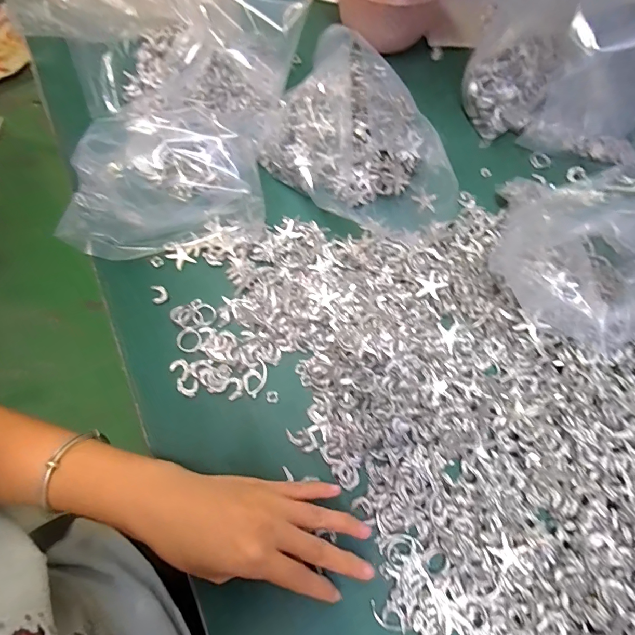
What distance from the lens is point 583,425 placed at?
1.083 ft

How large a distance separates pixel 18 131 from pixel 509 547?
69.23 inches

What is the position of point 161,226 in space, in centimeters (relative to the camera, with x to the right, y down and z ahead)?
(-15.2, -8.9, 39.9)

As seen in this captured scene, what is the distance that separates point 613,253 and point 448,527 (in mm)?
325

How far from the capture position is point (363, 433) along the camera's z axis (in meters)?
0.338

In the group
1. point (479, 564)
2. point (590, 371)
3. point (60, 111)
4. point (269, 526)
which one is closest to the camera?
point (269, 526)

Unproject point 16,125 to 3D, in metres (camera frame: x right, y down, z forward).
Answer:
(-1.011, -0.646, 1.374)

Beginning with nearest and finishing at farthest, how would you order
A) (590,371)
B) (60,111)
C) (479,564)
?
(479,564)
(590,371)
(60,111)

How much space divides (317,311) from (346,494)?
156 millimetres

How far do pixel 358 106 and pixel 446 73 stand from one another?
0.634 feet

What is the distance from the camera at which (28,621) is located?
19.8 cm

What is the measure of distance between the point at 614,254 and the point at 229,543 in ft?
1.472

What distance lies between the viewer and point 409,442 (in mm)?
344

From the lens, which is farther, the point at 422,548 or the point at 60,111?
the point at 60,111

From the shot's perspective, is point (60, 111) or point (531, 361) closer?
point (531, 361)

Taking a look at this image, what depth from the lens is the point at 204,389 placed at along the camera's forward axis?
1.176 ft

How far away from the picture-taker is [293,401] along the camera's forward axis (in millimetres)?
357

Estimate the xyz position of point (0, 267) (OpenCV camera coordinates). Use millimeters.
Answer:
(-871, -138, 1122)

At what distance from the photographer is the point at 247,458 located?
33.7 centimetres

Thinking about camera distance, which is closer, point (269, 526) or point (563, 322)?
point (269, 526)

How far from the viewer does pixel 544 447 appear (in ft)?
1.076

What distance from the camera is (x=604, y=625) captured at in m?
0.276

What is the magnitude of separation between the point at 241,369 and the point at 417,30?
46.3 cm
